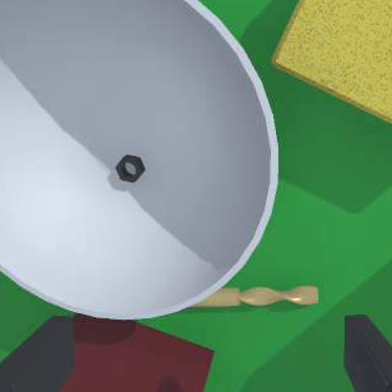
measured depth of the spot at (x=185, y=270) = 21.9 cm
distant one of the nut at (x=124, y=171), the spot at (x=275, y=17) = the nut at (x=124, y=171)
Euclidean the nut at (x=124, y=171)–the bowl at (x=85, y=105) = 4.0 cm
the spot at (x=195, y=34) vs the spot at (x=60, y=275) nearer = the spot at (x=195, y=34)
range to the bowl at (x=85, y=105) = 23.8 cm
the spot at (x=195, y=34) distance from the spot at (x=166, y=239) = 10.5 cm
